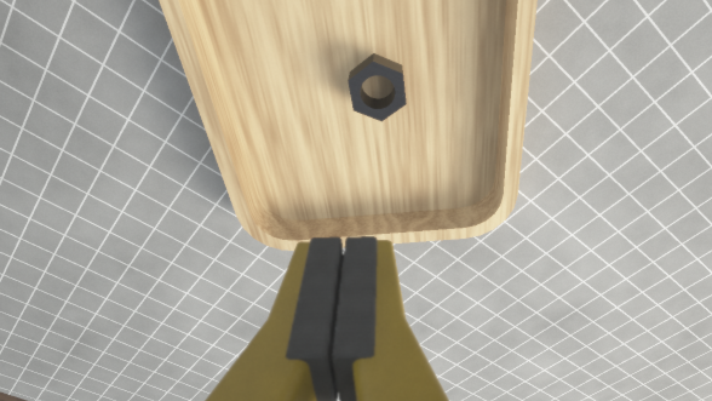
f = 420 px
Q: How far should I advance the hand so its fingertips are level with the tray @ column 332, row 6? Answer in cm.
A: Something like 13.3 cm.
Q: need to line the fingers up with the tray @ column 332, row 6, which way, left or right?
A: Going by the photo, left.
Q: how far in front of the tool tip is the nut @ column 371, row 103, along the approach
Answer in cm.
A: Roughly 12.3 cm.
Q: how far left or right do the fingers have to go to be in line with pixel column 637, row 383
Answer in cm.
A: Close to 22.2 cm to the right.
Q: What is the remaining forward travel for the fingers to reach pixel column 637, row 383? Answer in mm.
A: Roughly 128 mm.
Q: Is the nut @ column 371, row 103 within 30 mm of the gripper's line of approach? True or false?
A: True
